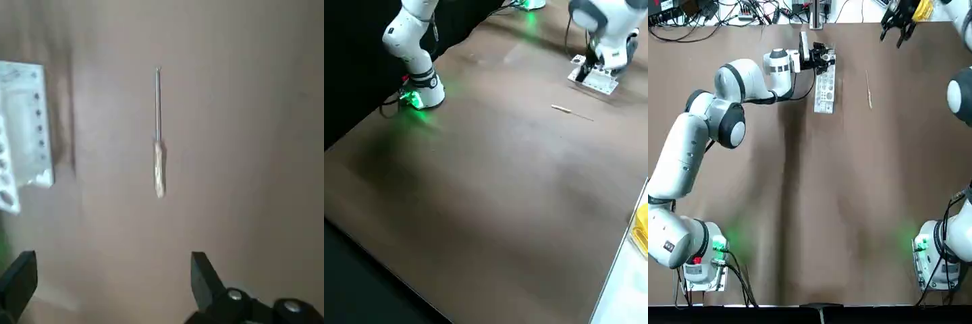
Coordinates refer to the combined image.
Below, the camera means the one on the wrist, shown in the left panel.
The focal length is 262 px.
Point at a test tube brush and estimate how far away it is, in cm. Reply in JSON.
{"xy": [158, 139], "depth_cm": 38.1}
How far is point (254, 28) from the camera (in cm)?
28.5
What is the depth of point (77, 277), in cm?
59.4
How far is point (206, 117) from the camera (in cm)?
34.3
